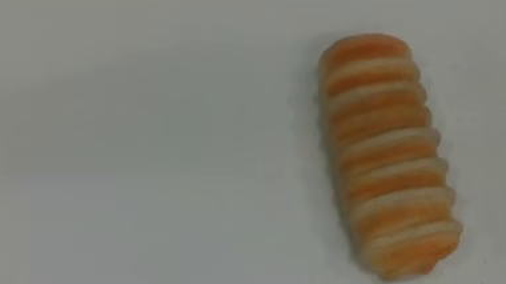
Tell me how wide the bread near 389,155 is. A rough figure will do.

64 millimeters

What's your best estimate of how long the bread near 389,155 is? A rough figure will do.

148 millimeters

how far away is the bread near 389,155 from the camera in this shot
A rough figure will do.

459 millimeters

